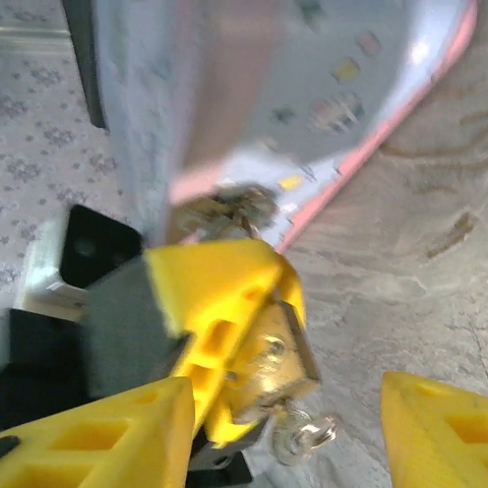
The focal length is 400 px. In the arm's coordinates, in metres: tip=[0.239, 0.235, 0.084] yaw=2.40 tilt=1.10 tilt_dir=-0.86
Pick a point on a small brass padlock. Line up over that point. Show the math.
Small brass padlock: pixel (277, 367)
Spot straight below the gripper: (484, 320)
Offset right in the picture ≈ -0.017 m
Offset up in the picture ≈ -0.005 m
Picture right, in the arm's axes = (cos(yaw), sin(yaw)) = (cos(2.40), sin(2.40)) = (-0.737, 0.675)
Picture up, in the arm's axes = (-sin(yaw), cos(yaw)) = (-0.675, -0.737)
Move = offset right * picture right + offset up * picture up = -0.017 * (-0.737, 0.675) + (-0.005) * (-0.675, -0.737) = (0.016, -0.008) m
Goal = tip + move = (0.239, 0.235) + (0.016, -0.008) = (0.255, 0.227) m
Distance to move = sqrt(0.016^2 + (-0.008)^2) = 0.018 m
Already lined up (within 0.02 m)? 0.018 < 0.02, so yes
